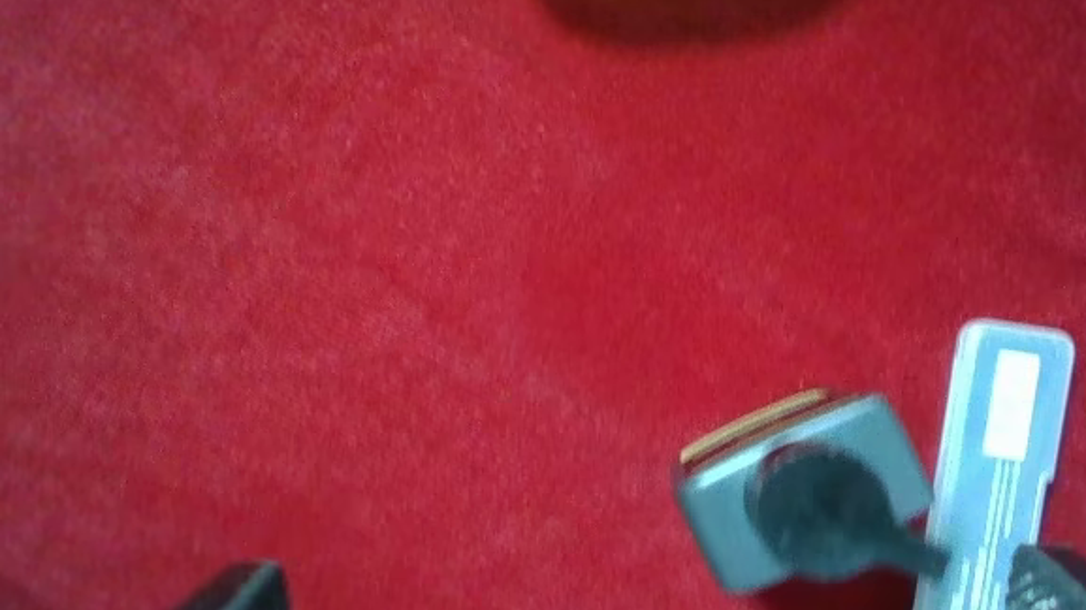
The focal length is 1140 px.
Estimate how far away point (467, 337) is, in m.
0.41
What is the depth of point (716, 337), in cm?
40.5
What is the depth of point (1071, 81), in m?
0.40
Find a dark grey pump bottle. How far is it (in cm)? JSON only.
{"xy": [798, 494], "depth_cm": 26.8}
